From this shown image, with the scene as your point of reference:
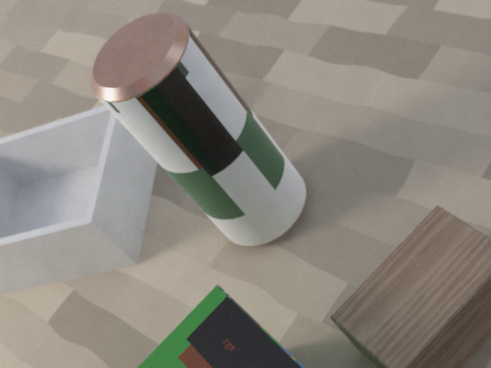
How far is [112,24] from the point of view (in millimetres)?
684

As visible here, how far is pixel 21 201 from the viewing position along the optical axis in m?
0.600

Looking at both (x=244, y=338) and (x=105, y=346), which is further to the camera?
(x=105, y=346)

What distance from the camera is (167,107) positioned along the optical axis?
389 millimetres

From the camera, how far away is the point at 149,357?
0.375 metres

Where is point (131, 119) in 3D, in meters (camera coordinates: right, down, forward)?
(-0.052, -0.029, 0.396)

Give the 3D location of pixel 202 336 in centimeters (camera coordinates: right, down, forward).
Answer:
(-1.8, 6.4, 36.7)

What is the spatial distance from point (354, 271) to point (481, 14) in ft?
0.568

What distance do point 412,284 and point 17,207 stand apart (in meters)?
0.323

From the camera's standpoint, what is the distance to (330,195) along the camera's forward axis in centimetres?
47.0

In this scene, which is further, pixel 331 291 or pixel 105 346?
pixel 105 346

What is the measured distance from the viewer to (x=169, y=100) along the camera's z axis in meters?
0.387

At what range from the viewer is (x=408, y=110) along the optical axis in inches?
18.86

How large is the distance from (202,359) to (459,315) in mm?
108

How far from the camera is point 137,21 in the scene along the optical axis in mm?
408

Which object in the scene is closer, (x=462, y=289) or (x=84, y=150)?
(x=462, y=289)

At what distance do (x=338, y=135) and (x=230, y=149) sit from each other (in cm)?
9.7
